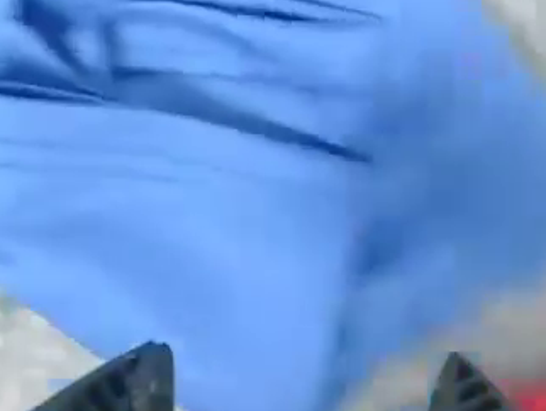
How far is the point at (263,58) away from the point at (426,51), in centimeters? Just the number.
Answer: 4.1
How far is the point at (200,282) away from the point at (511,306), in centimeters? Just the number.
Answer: 9.0
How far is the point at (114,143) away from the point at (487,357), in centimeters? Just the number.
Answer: 12.5
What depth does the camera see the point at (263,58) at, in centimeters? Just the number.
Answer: 19.4
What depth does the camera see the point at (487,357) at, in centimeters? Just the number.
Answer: 22.9
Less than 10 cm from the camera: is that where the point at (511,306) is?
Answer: No.
